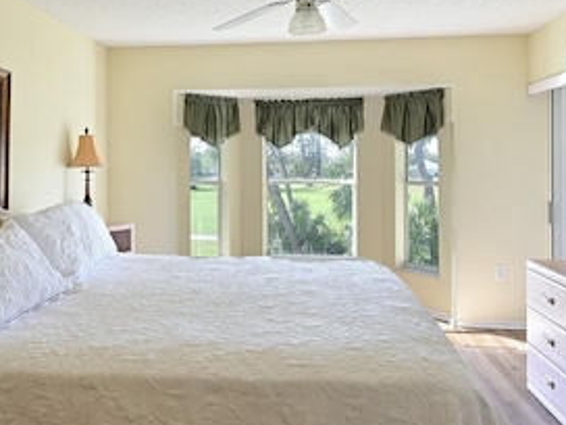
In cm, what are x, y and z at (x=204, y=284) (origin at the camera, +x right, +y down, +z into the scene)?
(-40, 35, 283)

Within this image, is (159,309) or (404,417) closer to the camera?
(404,417)

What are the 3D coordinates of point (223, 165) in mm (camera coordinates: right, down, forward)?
(-571, -454, 5183)

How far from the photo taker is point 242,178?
17.4 feet

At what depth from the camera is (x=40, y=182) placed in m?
3.75

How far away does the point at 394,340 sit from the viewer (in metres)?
1.98

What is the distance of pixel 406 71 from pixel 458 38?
0.50 meters

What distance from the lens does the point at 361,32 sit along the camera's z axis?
172 inches

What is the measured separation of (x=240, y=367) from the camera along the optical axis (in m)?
1.77

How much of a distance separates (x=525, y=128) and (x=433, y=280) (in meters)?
1.49

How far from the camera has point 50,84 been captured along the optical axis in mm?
3839

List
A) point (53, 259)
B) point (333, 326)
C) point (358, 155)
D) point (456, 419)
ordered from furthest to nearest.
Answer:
point (358, 155), point (53, 259), point (333, 326), point (456, 419)

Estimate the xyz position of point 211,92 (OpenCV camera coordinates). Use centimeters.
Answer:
(-66, -108, 490)

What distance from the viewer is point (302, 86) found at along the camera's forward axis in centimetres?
474

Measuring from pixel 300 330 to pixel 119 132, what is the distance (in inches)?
134

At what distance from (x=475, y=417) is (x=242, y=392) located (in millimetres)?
672

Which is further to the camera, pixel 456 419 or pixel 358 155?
pixel 358 155

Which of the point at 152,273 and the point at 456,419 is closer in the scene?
the point at 456,419

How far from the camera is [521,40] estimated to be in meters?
4.61

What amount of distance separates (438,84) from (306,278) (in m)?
2.51

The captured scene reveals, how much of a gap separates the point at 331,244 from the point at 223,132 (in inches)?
57.7

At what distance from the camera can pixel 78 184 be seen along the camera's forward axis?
4409mm

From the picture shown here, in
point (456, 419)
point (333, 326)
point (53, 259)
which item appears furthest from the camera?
point (53, 259)
